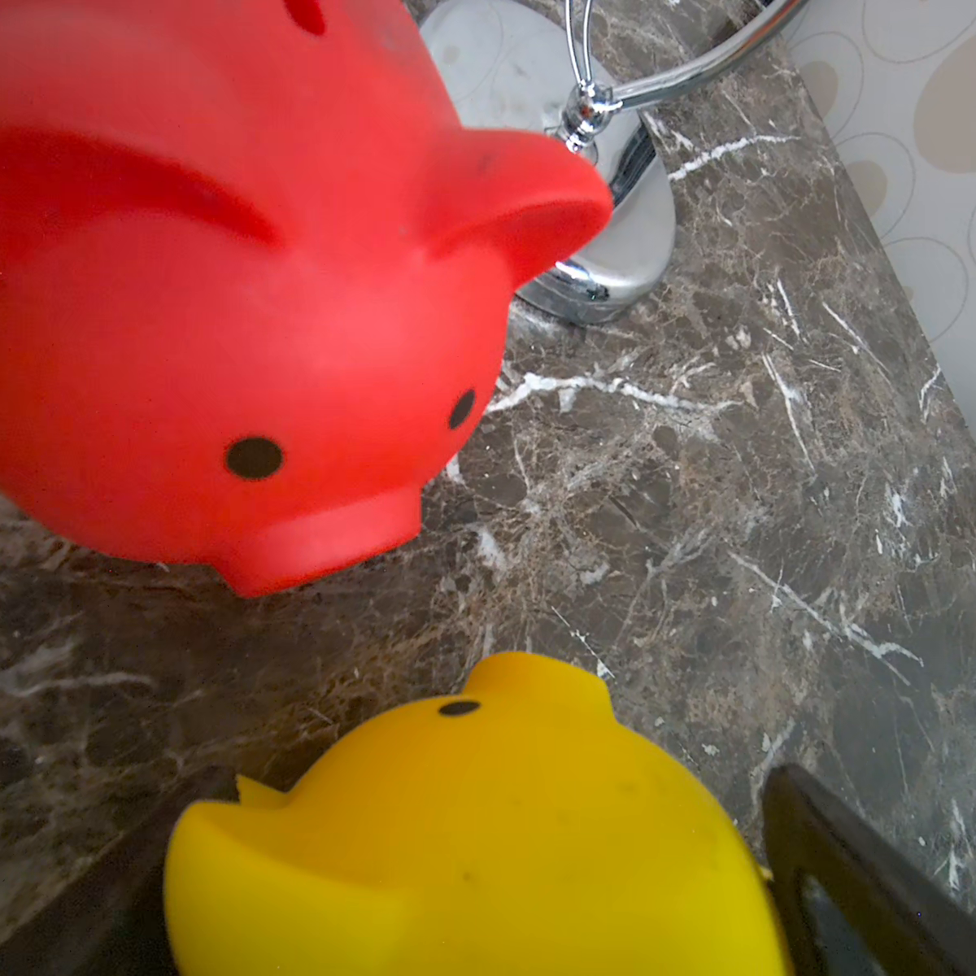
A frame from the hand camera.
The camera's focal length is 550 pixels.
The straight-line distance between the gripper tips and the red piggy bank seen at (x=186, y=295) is 8.6 cm.
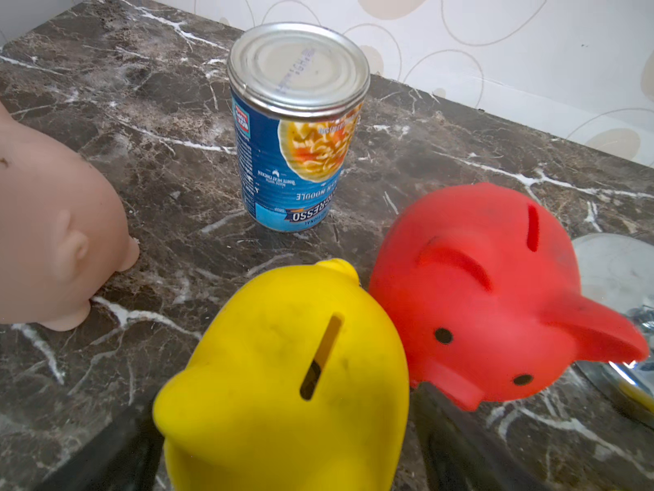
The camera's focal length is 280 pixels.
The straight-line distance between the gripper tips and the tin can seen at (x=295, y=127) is 12.3 cm.
